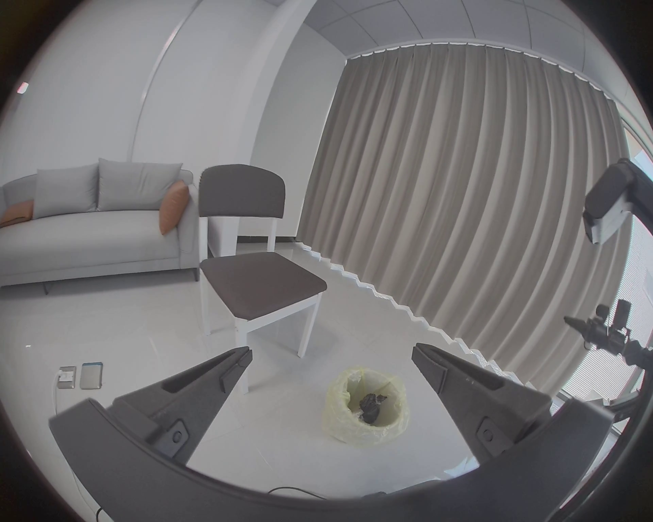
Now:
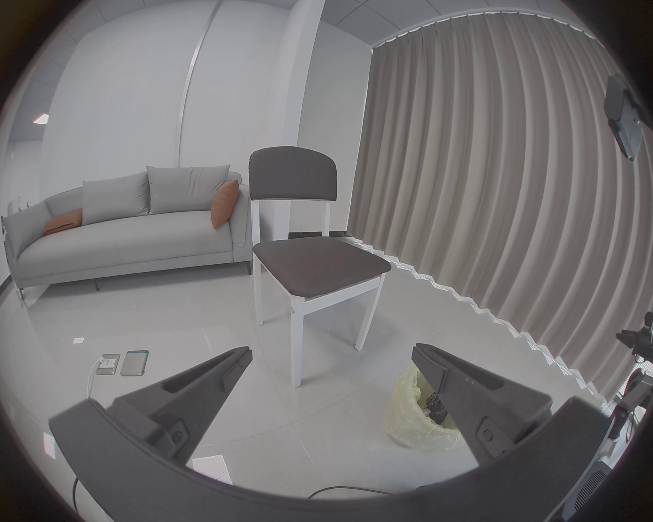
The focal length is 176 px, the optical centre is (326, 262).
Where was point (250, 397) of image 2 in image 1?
hidden
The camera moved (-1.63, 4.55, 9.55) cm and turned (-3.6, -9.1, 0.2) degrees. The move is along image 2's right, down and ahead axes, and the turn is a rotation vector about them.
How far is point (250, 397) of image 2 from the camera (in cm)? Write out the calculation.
In image 1: hidden, so can't triangulate
Depth: about 49.4 cm
